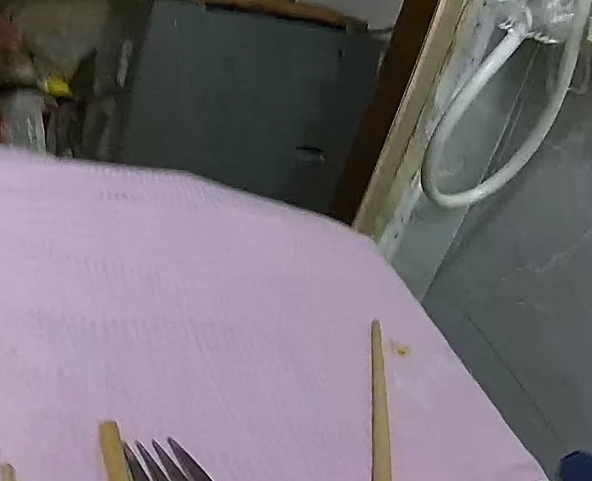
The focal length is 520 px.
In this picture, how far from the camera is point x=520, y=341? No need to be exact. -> It's 67 centimeters away.
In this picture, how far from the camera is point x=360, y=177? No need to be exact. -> It's 83 centimeters away.
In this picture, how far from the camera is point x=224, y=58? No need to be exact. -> It's 95 centimeters away.
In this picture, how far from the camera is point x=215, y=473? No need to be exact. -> It's 17 centimeters away.
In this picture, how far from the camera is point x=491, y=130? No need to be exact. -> It's 74 centimeters away.
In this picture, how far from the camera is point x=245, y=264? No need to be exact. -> It's 30 centimeters away.
